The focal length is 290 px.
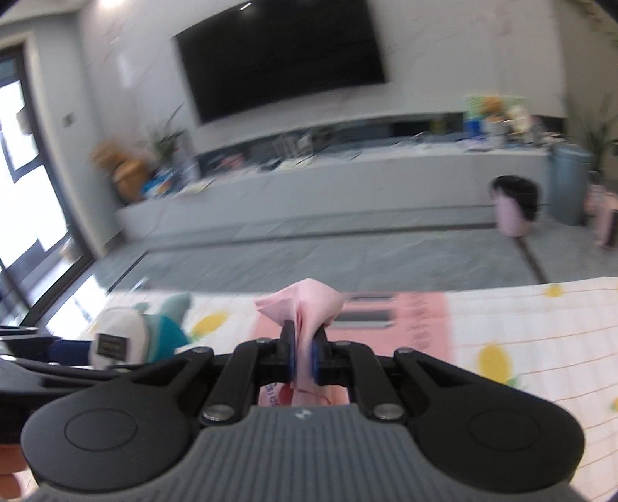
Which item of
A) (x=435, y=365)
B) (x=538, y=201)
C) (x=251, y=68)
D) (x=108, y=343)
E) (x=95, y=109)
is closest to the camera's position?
(x=435, y=365)

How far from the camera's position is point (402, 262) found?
1.155 meters

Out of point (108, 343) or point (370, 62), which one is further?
point (370, 62)

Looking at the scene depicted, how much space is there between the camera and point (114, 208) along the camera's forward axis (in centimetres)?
215.5

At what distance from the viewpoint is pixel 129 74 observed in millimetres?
1561

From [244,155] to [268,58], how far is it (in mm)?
687

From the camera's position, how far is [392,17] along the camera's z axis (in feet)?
3.549

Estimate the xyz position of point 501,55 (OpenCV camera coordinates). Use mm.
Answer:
(1088, -1128, 1007)

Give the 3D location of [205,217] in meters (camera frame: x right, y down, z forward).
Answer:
(-0.679, -0.283, 1.872)

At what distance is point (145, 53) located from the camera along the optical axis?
144.8 cm

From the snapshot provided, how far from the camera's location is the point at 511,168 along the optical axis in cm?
116.5

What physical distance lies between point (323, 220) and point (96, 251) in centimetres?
197.4

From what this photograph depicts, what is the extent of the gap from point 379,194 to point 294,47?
3.084 feet

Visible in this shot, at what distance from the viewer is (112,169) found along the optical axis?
187.1cm

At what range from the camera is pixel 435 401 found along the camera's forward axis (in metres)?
0.057

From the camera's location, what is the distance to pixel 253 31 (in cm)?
121.4

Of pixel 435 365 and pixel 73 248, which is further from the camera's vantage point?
pixel 73 248

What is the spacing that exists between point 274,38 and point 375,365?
1.692 meters

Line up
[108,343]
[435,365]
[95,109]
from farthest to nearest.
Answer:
[95,109]
[108,343]
[435,365]

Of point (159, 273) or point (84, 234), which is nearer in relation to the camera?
point (159, 273)

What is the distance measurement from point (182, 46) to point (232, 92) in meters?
0.496

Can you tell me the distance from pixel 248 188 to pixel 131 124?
1.255 meters

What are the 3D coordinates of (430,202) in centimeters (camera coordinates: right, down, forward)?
(66.5, -30.2, 142.0)
